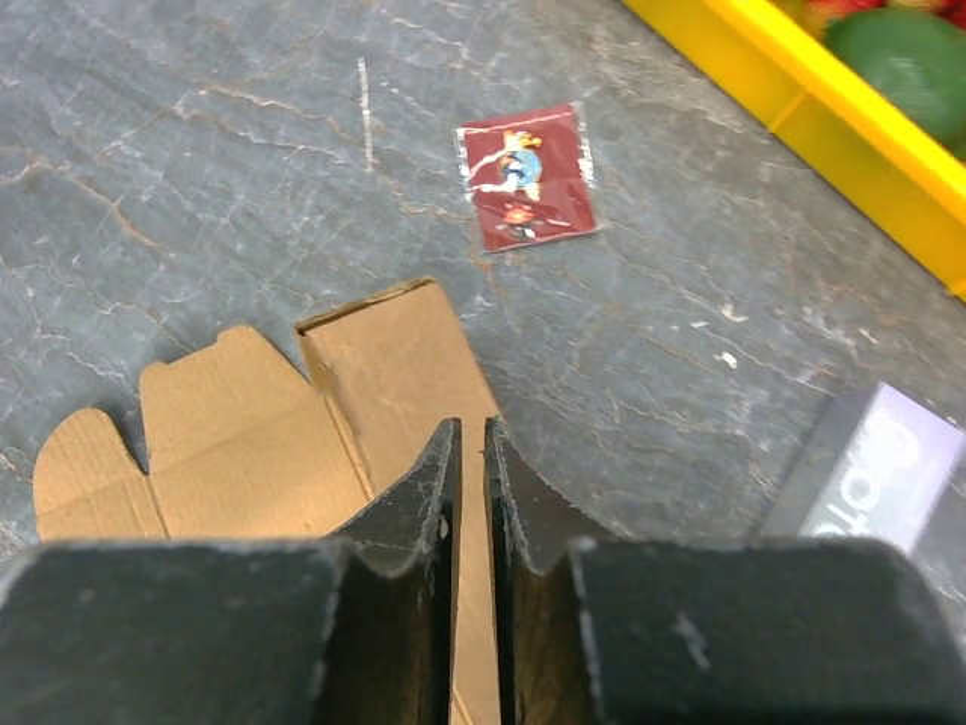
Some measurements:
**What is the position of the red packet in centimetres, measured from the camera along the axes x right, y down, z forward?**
2.5, -10.2, 30.6

